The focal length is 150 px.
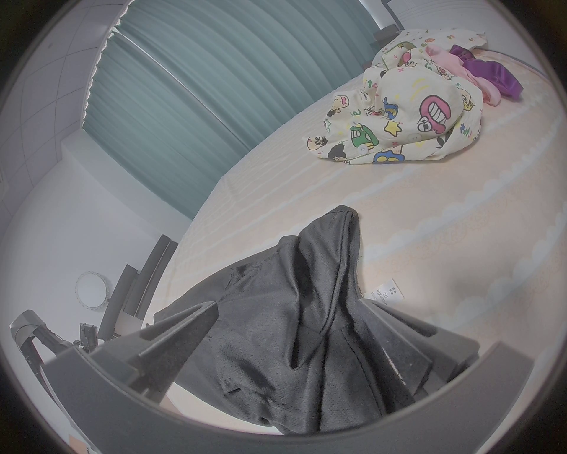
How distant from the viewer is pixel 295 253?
6.47 inches

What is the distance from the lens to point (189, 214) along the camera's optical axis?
2346 millimetres

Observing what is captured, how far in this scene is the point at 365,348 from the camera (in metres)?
0.08

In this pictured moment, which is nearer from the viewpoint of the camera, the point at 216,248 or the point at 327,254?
the point at 327,254

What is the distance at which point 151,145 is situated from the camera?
1.40m

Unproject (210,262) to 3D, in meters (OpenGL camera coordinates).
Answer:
(-0.176, -0.085, -0.343)

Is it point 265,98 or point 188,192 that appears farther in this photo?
point 188,192

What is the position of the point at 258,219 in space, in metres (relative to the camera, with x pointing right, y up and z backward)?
(-0.052, 0.016, -0.315)

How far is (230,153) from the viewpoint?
1564 mm

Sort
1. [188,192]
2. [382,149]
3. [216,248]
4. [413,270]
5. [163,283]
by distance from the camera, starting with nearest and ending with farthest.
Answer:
[413,270] < [382,149] < [216,248] < [163,283] < [188,192]

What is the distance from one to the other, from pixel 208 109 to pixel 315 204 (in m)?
1.71

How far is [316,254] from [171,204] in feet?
8.93

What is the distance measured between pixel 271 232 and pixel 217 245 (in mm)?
196

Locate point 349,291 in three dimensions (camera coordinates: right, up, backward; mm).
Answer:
(55, -53, -117)

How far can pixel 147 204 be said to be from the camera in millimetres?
1786

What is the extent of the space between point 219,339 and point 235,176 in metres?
0.82

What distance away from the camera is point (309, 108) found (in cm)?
82.4

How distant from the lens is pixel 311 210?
222mm

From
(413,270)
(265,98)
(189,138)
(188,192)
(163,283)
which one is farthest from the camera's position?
(188,192)

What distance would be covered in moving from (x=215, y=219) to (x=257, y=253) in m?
0.39

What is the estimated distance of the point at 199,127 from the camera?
4.385ft

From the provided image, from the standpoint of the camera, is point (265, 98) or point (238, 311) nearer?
point (238, 311)

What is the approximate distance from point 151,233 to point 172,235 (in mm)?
321
